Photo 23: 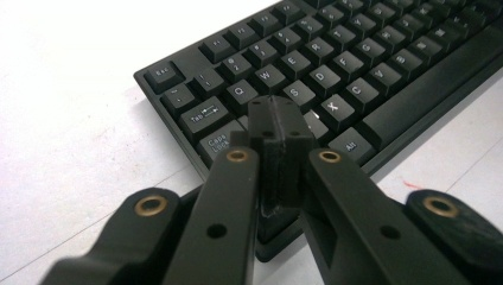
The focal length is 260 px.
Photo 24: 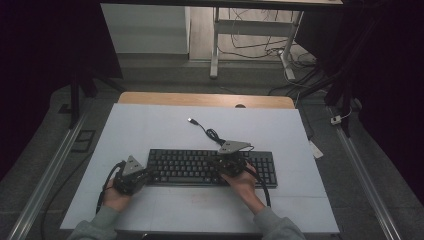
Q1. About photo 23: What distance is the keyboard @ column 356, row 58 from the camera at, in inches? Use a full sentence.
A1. The keyboard @ column 356, row 58 lies at roughly 5.9 inches from the camera.

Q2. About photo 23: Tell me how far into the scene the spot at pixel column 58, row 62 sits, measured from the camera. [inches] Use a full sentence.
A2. Measured from the camera, the spot at pixel column 58, row 62 is 7.3 inches away.

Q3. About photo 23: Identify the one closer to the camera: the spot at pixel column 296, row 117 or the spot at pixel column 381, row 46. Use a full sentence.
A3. Between the spot at pixel column 296, row 117 and the spot at pixel column 381, row 46, the one more in the foreground is the spot at pixel column 296, row 117.

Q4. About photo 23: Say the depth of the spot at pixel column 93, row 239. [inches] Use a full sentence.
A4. The spot at pixel column 93, row 239 is at a depth of 4.8 inches.

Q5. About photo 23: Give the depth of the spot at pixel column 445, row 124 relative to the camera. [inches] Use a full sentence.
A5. The camera sees the spot at pixel column 445, row 124 at a depth of 5.8 inches.

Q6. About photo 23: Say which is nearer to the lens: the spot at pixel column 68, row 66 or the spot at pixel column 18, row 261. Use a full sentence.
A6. Looking at the spot at pixel column 68, row 66 and the spot at pixel column 18, row 261, what sits nearer the lens is the spot at pixel column 18, row 261.

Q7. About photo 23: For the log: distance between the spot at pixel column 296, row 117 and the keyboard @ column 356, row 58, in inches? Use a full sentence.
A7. As the crow flies, the spot at pixel column 296, row 117 to the keyboard @ column 356, row 58 is 3.3 inches.

